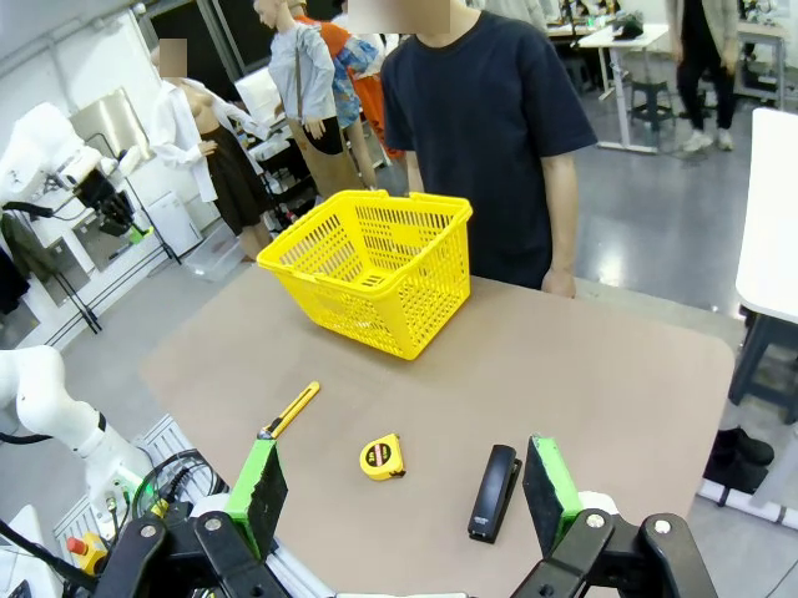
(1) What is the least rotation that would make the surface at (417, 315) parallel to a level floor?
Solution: 82 deg.
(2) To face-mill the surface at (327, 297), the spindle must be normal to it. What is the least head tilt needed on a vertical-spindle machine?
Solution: 80 deg.
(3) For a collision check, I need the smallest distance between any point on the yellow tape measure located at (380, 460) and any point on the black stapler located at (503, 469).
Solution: 4.9 in.
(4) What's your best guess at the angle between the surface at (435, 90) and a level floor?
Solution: 81 deg.
